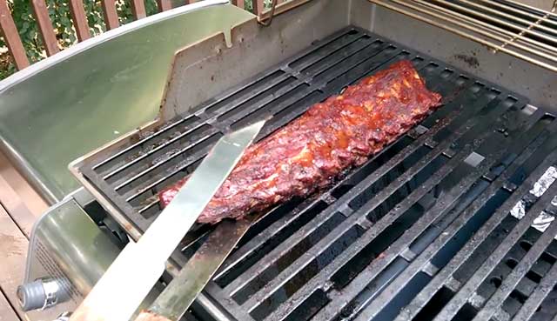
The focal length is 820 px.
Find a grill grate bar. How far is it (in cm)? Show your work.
Location: (378, 202)
Endpoints: (244, 306), (500, 110)
Apparent size = √((500 − 244)² + (306 − 110)²) = 322 px
Real size ≈ 33.1 cm
Depth = focal length × real size ÷ apparent size = 820 × 33.1 ÷ 322 = 84.3 cm
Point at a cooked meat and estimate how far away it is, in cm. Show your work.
Location: (321, 144)
Endpoints: (162, 204), (423, 84)
Apparent size = √((423 − 162)² + (204 − 84)²) = 287 px
Real size ≈ 31.6 cm
Depth = focal length × real size ÷ apparent size = 820 × 31.6 ÷ 287 = 90.3 cm
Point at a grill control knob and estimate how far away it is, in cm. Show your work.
Location: (40, 294)
Endpoints: (17, 297), (63, 290)
Apparent size = √((63 − 17)² + (297 − 290)²) = 47 px
Real size ≈ 4.7 cm
Depth = focal length × real size ÷ apparent size = 820 × 4.7 ÷ 47 = 82.0 cm
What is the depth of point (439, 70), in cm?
103.5
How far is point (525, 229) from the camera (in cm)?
81.8
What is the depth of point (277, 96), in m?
0.992
